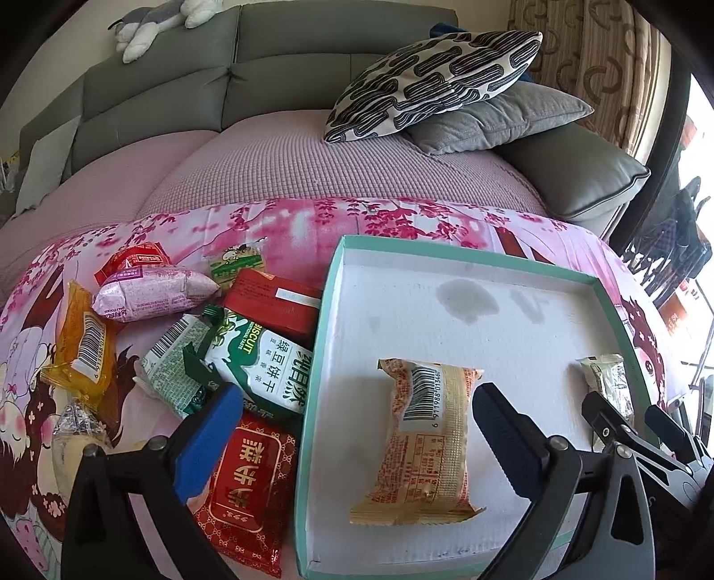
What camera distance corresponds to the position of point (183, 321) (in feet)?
0.53

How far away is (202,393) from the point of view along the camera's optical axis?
0.458 ft

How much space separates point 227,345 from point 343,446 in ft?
0.28

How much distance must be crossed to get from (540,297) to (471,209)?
147mm

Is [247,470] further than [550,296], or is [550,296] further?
[550,296]

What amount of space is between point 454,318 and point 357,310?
0.08 meters

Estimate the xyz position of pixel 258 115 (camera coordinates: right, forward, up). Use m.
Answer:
(-0.298, 0.651, 0.589)

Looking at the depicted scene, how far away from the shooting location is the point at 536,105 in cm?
32.5

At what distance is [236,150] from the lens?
0.40m

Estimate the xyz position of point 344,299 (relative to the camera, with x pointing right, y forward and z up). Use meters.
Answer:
(-0.009, 0.212, 0.006)

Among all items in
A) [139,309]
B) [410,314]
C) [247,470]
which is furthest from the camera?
[410,314]

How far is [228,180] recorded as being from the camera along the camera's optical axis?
0.34 meters

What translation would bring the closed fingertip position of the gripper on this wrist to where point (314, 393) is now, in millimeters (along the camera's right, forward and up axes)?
(-22, 10, -11)

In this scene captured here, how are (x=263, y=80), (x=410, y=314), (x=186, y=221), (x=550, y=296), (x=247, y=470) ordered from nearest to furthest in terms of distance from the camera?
(x=247, y=470) → (x=410, y=314) → (x=550, y=296) → (x=186, y=221) → (x=263, y=80)

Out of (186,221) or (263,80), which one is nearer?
(186,221)

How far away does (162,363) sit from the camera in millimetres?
141

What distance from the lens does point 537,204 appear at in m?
0.39

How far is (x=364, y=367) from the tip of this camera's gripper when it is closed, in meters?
0.05

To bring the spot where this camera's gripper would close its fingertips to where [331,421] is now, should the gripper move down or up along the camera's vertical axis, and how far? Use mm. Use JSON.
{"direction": "down", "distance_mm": 33}

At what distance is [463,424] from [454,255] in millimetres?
152

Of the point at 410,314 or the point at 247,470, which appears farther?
the point at 410,314

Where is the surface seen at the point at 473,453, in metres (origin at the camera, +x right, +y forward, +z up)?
(0.073, 0.142, -0.091)

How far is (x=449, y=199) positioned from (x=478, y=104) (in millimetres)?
239

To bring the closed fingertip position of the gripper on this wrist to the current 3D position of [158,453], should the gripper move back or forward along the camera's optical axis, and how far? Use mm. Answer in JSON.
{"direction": "back", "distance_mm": 74}

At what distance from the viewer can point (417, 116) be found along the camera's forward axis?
1.231 ft

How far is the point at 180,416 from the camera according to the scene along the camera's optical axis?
0.423 ft

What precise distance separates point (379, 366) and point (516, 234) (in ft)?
0.84
